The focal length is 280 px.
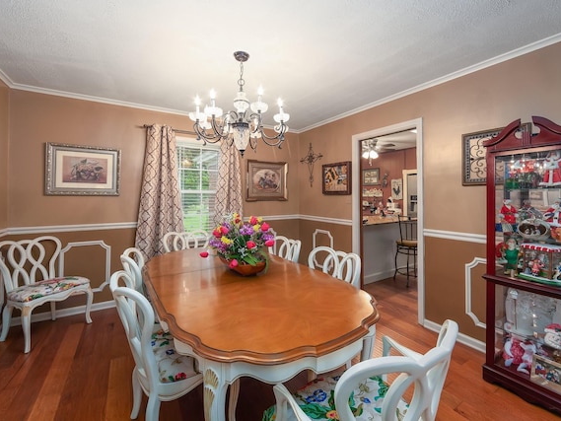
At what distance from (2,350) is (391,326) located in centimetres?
354

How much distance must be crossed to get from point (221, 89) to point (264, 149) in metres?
1.57

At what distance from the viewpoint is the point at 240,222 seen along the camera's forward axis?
6.97 feet

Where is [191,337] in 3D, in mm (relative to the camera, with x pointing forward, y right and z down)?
(1139, -365, 523)

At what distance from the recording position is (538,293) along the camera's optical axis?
1.79 metres

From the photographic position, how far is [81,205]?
3140mm

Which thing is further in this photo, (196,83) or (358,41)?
(196,83)

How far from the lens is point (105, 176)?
3245mm

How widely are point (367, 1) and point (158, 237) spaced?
3.13m

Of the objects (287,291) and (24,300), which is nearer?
(287,291)

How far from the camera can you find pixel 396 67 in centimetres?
242

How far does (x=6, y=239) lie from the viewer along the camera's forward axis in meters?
2.79

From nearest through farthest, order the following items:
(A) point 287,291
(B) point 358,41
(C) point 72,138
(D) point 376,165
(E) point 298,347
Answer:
(E) point 298,347
(A) point 287,291
(B) point 358,41
(C) point 72,138
(D) point 376,165

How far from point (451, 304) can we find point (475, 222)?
32.4 inches

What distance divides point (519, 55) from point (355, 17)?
143 cm

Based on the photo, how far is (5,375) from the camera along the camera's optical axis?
204 centimetres

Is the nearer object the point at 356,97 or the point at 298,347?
the point at 298,347

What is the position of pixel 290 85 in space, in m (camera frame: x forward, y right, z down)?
(2.78, 0.10, -1.26)

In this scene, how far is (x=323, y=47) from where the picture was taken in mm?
2093

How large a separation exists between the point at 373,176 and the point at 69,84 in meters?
5.76

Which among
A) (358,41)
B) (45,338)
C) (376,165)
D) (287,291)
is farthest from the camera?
(376,165)

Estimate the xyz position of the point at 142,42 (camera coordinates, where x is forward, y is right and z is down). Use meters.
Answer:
(2.02, -1.01, -1.22)

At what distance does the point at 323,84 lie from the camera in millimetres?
2773
